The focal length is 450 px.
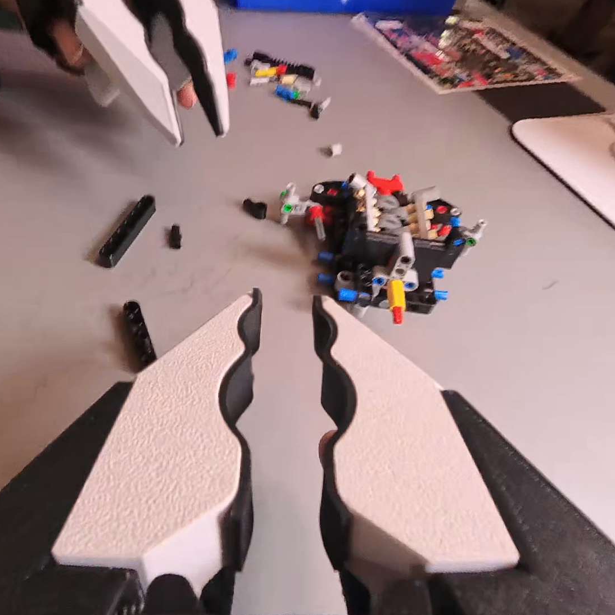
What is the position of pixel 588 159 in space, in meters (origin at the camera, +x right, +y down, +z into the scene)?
(0.231, -0.118, 0.394)

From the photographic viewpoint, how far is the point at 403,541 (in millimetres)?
64

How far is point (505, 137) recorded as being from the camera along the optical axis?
40.3cm

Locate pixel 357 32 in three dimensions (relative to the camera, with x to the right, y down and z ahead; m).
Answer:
(0.051, -0.286, 0.506)

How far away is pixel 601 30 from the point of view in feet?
7.39

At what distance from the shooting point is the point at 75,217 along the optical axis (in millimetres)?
249

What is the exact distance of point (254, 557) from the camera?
5.98 inches

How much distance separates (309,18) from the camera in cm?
50.8

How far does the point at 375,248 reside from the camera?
0.731 feet

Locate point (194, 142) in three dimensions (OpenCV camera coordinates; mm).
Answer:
(-78, -110, 317)

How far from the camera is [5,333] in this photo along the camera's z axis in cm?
19.3

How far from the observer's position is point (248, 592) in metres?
0.14
